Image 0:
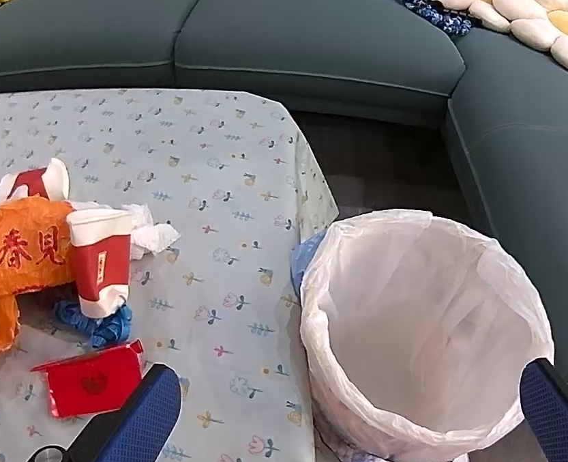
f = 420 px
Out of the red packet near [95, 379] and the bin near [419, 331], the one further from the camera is the bin.
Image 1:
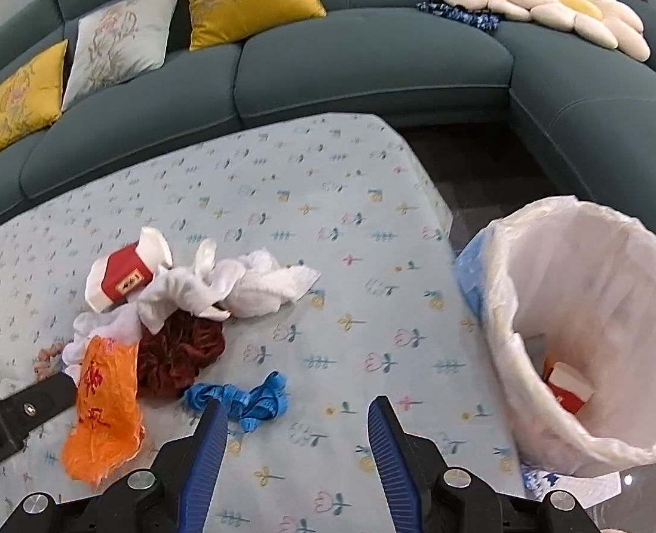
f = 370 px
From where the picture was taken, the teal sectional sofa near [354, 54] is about 0.773 m away.
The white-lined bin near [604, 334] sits 0.348 m from the camera.
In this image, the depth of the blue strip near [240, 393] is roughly 0.247 m.
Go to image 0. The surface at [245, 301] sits 0.389 m from the camera.
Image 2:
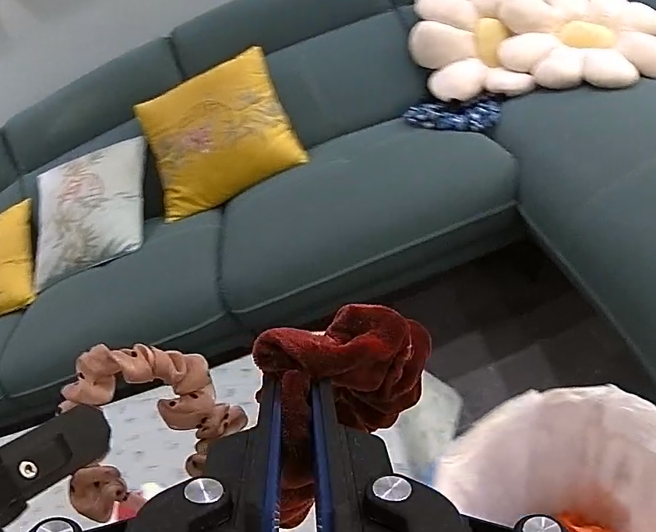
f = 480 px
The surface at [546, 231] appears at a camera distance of 0.865 m.
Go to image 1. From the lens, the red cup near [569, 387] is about 0.367 m away.
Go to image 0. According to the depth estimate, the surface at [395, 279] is 0.502 m from the camera.
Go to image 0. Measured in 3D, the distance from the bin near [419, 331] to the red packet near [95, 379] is 0.400 m.
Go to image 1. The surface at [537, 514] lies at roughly 0.063 m from the camera.
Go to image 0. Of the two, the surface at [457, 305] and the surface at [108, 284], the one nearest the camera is the surface at [108, 284].
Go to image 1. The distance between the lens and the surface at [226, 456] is 0.234 m.
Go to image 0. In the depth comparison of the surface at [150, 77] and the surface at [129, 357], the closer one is the surface at [129, 357].
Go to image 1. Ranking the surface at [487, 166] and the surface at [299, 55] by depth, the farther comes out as the surface at [487, 166].
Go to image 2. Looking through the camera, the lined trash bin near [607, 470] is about 0.418 m away.
